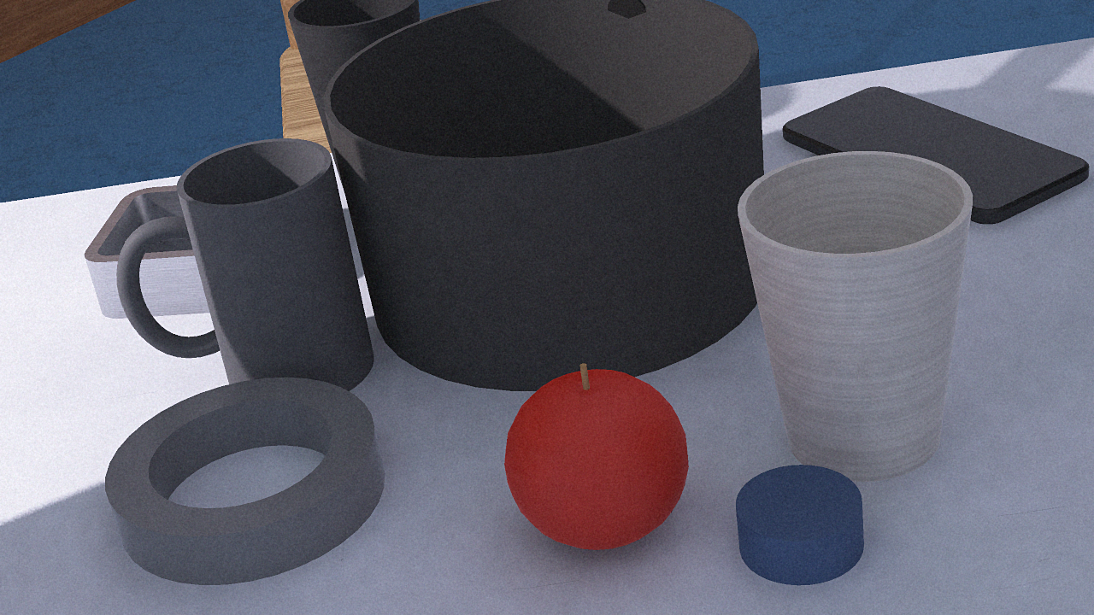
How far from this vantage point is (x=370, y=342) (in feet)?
2.54

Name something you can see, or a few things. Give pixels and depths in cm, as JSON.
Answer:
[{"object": "phone", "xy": [945, 139], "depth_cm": 88.2}]

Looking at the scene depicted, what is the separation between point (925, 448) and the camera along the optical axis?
0.65 meters

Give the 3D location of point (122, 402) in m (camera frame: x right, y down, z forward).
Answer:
(-0.198, 0.044, 0.774)

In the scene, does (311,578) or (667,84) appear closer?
(311,578)

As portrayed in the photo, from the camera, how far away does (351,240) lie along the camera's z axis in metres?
0.89

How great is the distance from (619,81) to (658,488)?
31.4 cm

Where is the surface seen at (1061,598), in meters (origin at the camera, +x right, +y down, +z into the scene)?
(0.179, 0.101, 0.578)

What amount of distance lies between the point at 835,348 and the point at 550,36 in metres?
0.31

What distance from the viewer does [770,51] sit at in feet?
10.45

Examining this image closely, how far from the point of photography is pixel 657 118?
0.86 metres

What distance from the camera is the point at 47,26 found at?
3789mm

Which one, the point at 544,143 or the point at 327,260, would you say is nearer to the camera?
the point at 327,260

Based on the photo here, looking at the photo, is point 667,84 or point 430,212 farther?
point 667,84

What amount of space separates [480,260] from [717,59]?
0.598ft

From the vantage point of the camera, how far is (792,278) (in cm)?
60.2

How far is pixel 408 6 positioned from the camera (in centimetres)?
85.9

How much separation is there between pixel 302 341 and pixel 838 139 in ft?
1.09
